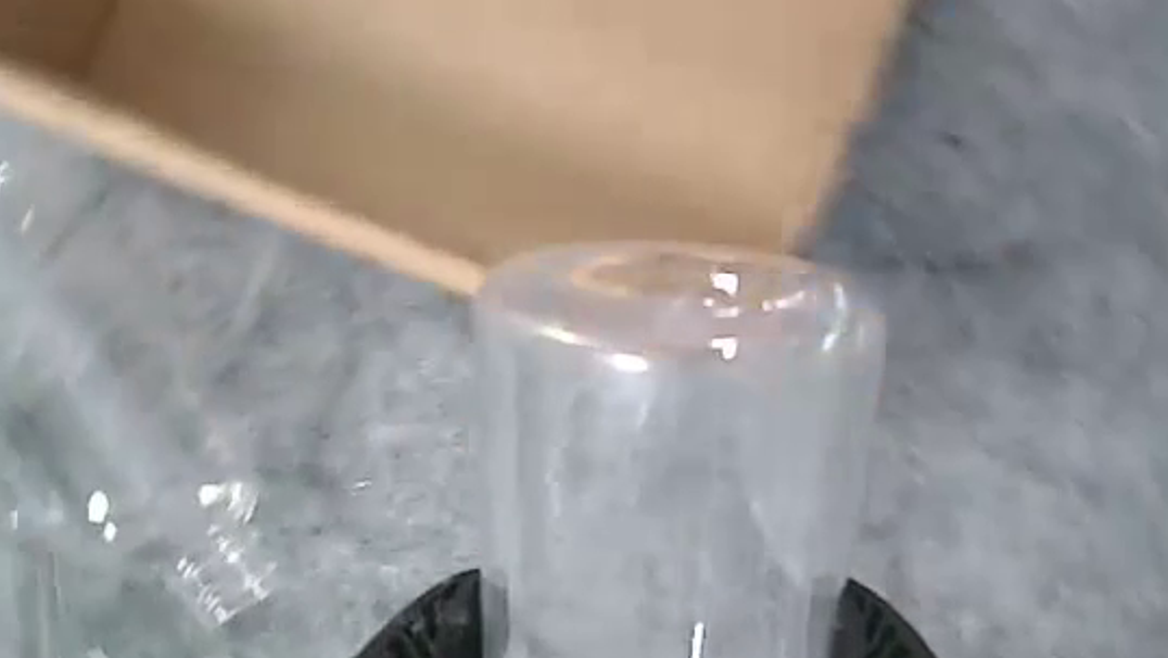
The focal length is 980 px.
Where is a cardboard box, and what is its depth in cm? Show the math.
Pixel: (528, 57)
Endpoints: (85, 95), (871, 95)
Apparent span = 871 - 85 = 786 px
Real span ≈ 17.4 cm
Depth = focal length · real span / apparent span = 980 · 17.4 / 786 = 21.7 cm
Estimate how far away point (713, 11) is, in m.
0.21
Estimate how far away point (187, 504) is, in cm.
22.7
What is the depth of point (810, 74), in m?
0.21
